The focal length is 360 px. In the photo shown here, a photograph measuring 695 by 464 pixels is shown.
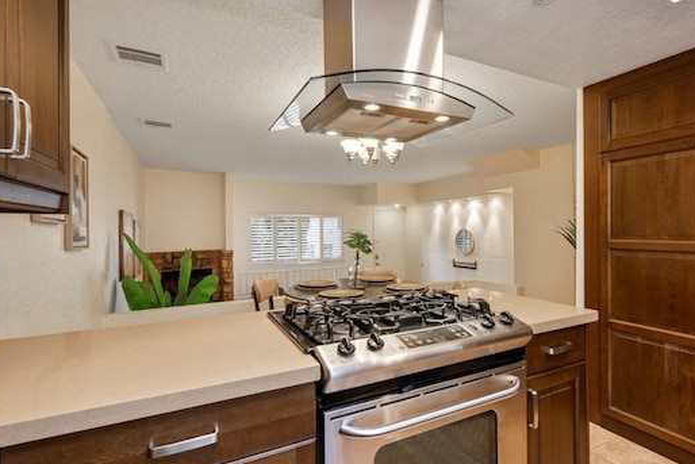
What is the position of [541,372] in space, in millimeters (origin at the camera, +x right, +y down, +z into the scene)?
(764, 549, 1377)

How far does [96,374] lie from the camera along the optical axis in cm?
100

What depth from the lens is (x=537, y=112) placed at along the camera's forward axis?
120 inches

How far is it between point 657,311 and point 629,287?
0.18m

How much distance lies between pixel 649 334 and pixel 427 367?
1639 mm

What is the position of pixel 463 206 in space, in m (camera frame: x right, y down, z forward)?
(2.17, -0.48, 6.56)

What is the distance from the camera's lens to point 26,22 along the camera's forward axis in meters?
0.98

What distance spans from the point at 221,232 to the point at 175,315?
3913mm

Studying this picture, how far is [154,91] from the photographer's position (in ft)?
8.82

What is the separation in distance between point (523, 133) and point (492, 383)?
3.25m

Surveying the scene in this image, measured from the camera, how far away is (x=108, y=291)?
341 centimetres

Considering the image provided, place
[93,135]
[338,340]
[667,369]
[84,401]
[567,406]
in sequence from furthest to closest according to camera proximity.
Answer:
[93,135]
[667,369]
[567,406]
[338,340]
[84,401]

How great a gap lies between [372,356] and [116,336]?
0.93 metres

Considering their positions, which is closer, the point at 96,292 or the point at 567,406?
the point at 567,406

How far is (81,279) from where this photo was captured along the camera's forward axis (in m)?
2.56

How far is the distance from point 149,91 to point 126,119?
2.98 ft

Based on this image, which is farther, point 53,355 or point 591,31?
point 591,31

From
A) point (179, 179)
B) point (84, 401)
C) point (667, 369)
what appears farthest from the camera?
point (179, 179)

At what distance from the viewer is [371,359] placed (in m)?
1.03

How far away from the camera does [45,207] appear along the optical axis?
113 cm

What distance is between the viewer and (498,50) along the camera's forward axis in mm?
1733

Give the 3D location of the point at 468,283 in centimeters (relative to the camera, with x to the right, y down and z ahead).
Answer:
(169, 71, 492)
